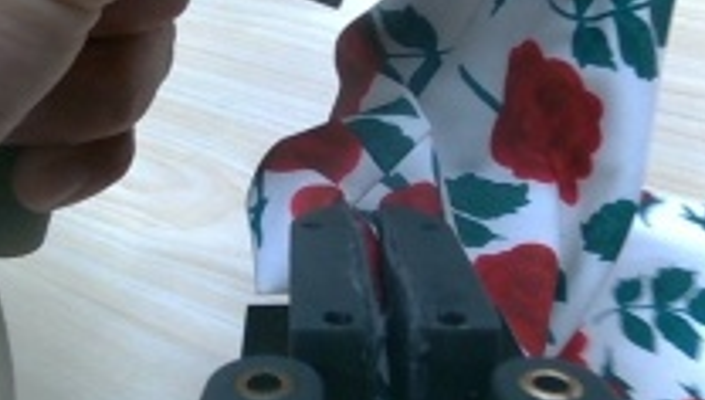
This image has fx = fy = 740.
Measured from the camera, the spot at (628, 303) is 21.7 cm away.
The spot at (344, 283) lies at a distance from the spot at (628, 303) of about 15.5 cm.
The photo places the spot at (208, 86) at a depth of 33.5 cm.
